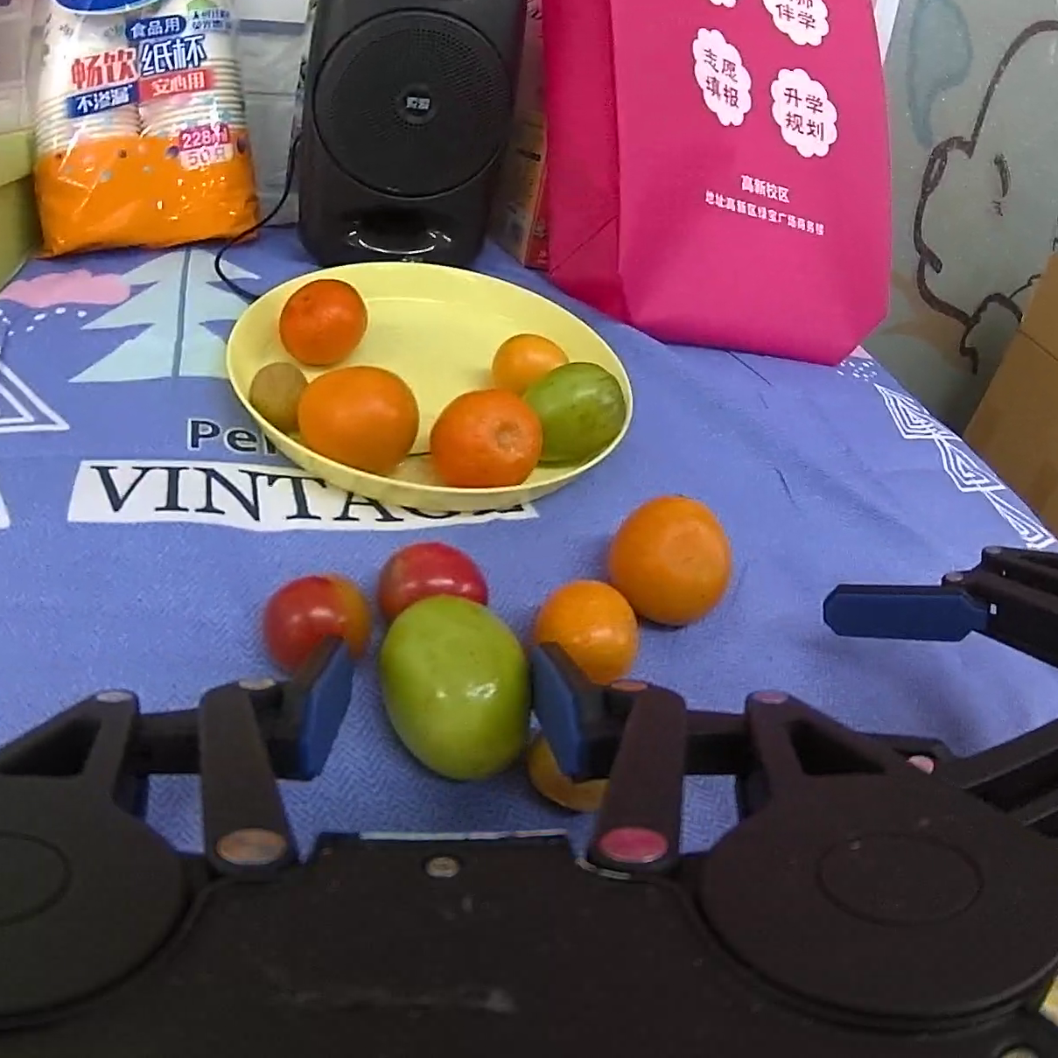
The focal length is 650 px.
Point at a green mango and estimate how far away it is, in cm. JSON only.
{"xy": [456, 687], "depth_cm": 13.7}
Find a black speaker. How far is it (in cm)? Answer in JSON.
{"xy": [412, 87], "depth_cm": 32.7}
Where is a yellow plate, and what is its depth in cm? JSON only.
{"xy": [456, 311], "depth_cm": 35.7}
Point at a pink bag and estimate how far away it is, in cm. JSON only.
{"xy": [723, 122], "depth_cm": 35.1}
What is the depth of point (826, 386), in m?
0.410
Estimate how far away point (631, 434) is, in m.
0.299
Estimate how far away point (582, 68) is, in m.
0.328
